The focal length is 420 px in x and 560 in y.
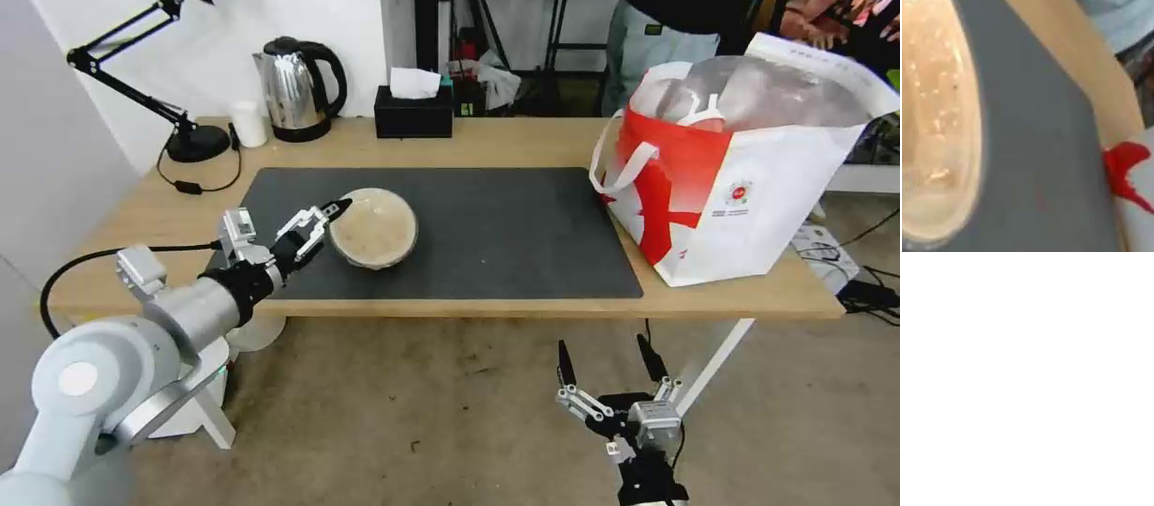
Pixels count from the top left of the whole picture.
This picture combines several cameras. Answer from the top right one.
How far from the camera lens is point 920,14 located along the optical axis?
327 mm

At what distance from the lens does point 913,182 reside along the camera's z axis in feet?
0.89

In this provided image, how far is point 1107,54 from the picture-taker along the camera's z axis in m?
1.05

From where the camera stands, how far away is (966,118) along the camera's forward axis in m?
0.31
